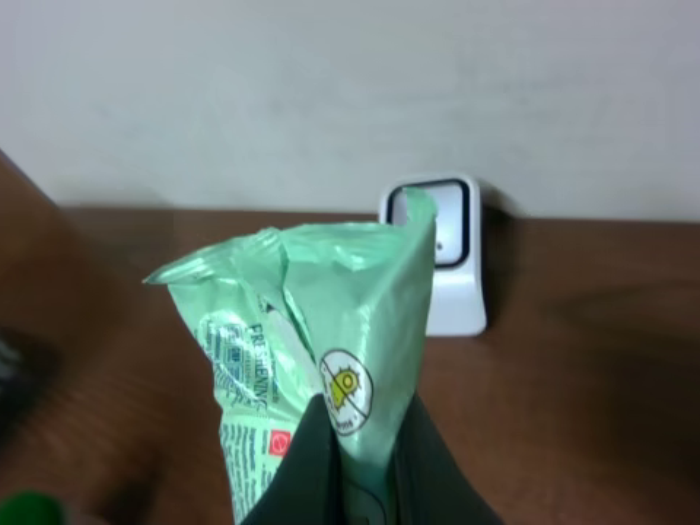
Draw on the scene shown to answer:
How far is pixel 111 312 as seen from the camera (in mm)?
589

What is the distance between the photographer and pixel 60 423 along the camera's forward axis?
1.612ft

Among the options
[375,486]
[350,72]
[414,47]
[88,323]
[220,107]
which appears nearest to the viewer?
[375,486]

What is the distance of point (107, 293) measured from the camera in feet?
2.045

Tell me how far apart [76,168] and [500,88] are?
0.687 metres

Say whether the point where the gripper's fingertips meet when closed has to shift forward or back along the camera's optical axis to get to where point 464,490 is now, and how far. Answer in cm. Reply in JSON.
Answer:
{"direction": "back", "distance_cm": 3.6}

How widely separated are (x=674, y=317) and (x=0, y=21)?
772 mm

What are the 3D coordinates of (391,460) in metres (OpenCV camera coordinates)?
(0.007, 0.032, 0.077)

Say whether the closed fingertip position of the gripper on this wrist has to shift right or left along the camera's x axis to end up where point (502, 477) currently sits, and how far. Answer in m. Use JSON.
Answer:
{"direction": "right", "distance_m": 0.101}

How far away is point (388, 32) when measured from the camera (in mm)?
368

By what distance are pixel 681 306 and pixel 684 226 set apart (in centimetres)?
8.1

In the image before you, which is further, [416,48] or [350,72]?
[350,72]

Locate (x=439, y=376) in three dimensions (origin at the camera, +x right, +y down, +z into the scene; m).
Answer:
(0.072, 0.092, 0.380)

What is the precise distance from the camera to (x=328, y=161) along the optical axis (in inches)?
19.86

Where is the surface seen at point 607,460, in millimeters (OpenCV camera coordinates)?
(166, 127, 301)

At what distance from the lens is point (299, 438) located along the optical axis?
7.5cm

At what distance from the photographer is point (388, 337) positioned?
3.06 inches

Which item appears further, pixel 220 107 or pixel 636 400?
pixel 220 107

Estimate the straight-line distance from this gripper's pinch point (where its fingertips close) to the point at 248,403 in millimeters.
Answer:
32

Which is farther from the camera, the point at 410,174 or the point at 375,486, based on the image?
the point at 410,174

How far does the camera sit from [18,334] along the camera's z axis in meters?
0.628

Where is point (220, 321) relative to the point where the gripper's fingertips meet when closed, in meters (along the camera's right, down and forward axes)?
(-0.032, -0.020, 0.021)

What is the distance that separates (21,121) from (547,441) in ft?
2.724

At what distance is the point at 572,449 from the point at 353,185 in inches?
12.87

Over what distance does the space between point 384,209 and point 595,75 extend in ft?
0.599

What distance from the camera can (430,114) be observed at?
408mm

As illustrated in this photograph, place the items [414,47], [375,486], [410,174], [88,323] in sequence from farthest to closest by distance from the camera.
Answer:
[88,323] > [410,174] > [414,47] > [375,486]
